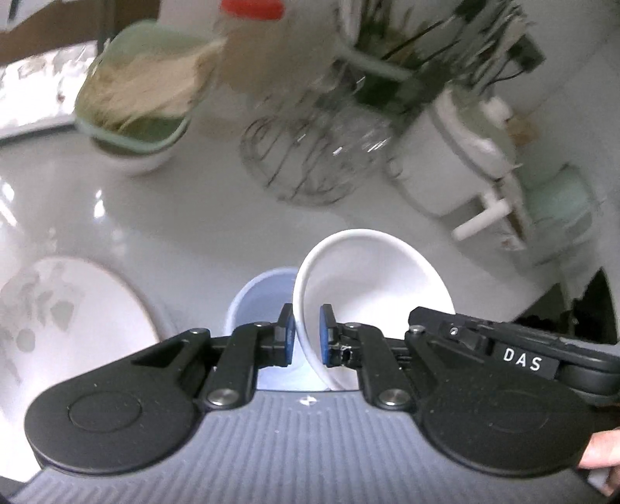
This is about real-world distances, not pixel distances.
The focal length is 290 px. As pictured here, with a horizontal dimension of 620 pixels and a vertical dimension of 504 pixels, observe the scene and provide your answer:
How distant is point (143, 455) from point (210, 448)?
0.045 feet

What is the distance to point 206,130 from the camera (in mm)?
356

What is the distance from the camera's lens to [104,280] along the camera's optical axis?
19.7cm

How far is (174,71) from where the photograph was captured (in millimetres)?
194

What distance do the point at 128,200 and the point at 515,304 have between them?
702 millimetres

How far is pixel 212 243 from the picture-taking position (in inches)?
11.90

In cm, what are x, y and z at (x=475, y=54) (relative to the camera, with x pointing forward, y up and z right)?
(39.7, 37.0, 30.3)

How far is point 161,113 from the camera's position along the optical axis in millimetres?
216

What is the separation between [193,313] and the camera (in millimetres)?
265

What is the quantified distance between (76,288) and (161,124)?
167 mm

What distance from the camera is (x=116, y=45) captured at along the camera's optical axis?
7.62 inches

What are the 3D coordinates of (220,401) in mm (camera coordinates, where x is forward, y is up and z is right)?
(59, -35, -22)

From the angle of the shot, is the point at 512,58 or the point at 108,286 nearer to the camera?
the point at 108,286

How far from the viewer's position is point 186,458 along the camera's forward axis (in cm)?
4.0

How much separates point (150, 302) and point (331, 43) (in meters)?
0.42

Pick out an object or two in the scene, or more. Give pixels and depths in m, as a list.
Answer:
- white countertop (194,217): 0.304 m
- white bowl (372,279): 0.205 m

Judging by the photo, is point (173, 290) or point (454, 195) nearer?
point (173, 290)

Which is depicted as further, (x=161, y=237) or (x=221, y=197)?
(x=221, y=197)
